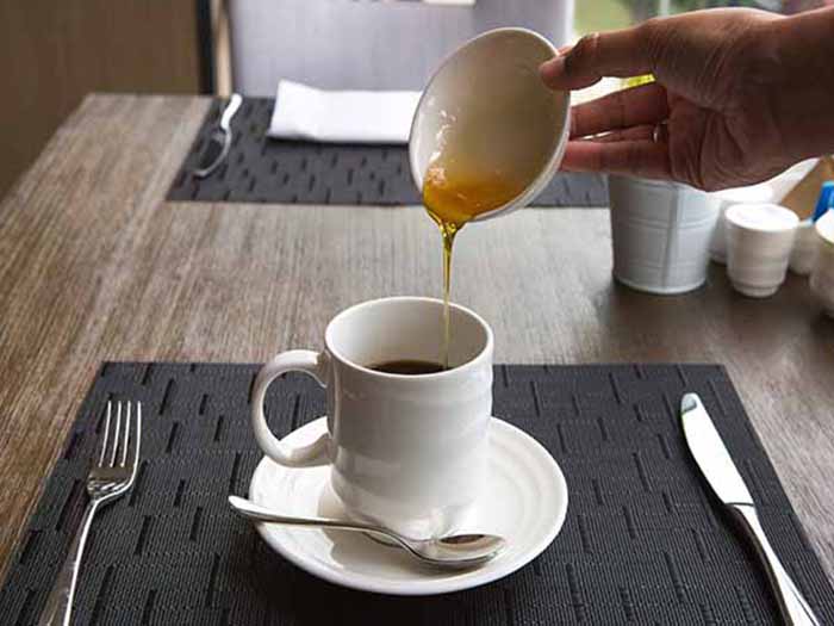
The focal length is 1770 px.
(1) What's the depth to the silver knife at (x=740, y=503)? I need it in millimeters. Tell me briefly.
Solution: Depth: 944 mm.
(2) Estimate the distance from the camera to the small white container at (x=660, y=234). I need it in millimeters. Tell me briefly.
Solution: Its depth is about 1166 mm.
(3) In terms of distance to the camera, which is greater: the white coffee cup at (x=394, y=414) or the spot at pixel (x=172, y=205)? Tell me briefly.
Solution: The spot at pixel (x=172, y=205) lies farther out.
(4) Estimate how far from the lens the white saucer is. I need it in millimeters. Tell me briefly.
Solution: Looks like 882 mm.
